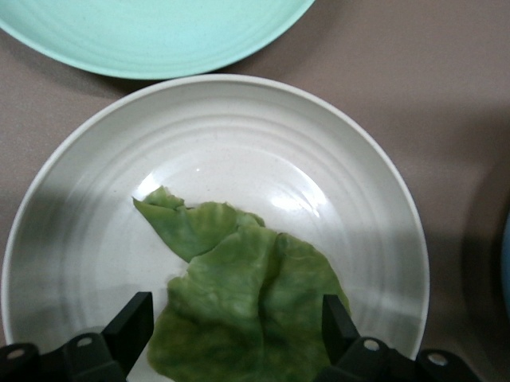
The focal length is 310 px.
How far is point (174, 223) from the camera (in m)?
0.156
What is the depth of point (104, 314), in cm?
15.5
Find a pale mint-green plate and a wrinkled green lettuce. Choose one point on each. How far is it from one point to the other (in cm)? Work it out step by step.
Pale mint-green plate: pixel (128, 39), depth ~ 15.6 cm
Wrinkled green lettuce: pixel (240, 320), depth ~ 14.2 cm
Difference in the image plane ~ 14.9 cm
Depth difference = 15.6 - 14.2 = 1.4 cm
Distance = sqrt(difference in the image plane**2 + depth difference**2) = sqrt(14.9**2 + 1.4**2) = 15.0 cm
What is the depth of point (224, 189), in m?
0.163
